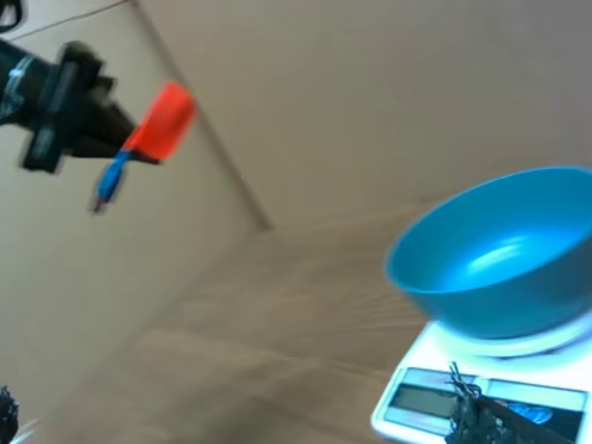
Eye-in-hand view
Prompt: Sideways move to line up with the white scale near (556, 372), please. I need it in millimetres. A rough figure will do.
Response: Around 215 millimetres to the right.

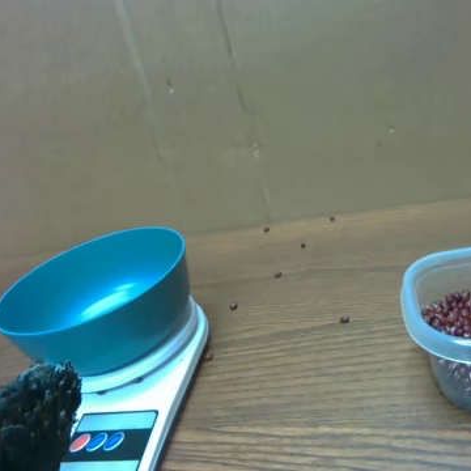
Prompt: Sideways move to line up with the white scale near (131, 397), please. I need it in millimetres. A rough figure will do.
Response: Around 127 millimetres to the left.

